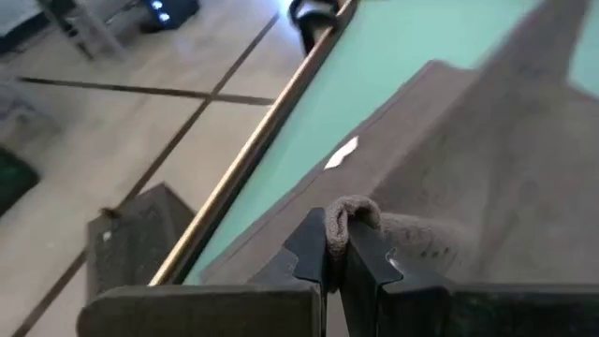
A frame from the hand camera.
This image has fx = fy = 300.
In terms of distance to the camera, which is greater: the point at (394, 49) or the point at (258, 307)? -> the point at (394, 49)
Could you estimate how far the point at (279, 138) is from the camera? Spell it out. -> five hundred twenty-eight millimetres
am i right that the point at (342, 110) is further from camera than the point at (527, 312) -> yes
Report the depth value at the point at (295, 163). Spell it out. -> four hundred seventy-eight millimetres
Depth estimate for the point at (212, 318), please. Spell it out. -> thirty-six millimetres
